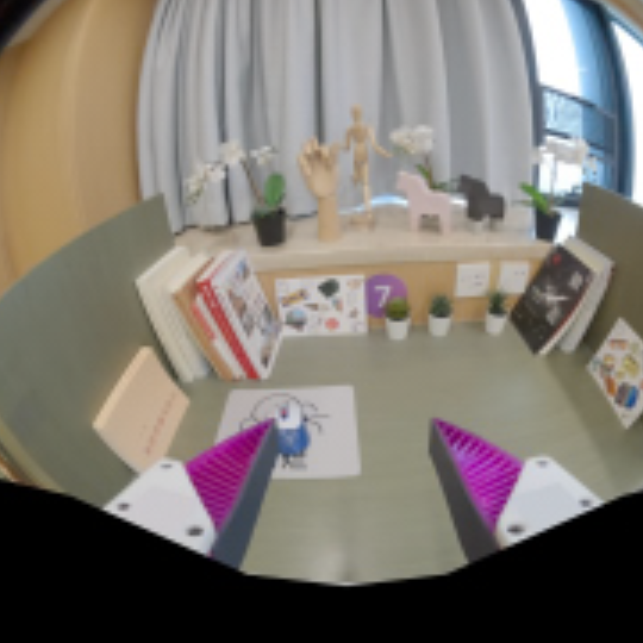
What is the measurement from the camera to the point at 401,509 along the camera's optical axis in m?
0.387

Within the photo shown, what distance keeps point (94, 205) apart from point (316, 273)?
70.3 cm

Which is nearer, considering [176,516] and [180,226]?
[176,516]

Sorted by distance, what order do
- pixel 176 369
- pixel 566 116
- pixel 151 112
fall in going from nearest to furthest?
pixel 176 369 → pixel 151 112 → pixel 566 116

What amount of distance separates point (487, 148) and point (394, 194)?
1.211 ft

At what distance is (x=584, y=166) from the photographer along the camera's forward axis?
460mm

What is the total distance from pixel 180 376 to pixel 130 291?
0.776ft

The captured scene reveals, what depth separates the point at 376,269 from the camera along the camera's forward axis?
2.285 ft

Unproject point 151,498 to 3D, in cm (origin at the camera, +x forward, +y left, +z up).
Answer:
(7.9, 5.7, -5.9)

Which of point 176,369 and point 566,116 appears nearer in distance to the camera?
point 176,369

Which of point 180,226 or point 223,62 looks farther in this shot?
point 180,226

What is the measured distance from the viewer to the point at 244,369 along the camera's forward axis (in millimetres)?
654

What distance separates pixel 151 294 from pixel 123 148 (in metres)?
0.650

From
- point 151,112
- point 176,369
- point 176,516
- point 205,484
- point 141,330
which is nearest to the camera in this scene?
point 176,516

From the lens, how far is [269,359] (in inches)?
27.19

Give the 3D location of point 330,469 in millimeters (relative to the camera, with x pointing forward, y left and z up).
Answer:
(464, -10, -239)

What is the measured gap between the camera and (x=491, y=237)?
67.8 cm

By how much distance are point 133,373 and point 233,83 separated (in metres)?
0.858

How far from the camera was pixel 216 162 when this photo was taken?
0.615m

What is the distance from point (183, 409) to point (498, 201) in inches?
34.99

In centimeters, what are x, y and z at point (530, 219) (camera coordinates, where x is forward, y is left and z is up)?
(80.9, -67.4, 32.4)

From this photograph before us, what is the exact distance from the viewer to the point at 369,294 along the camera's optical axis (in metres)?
0.730

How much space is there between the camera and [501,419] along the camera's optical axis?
483 millimetres
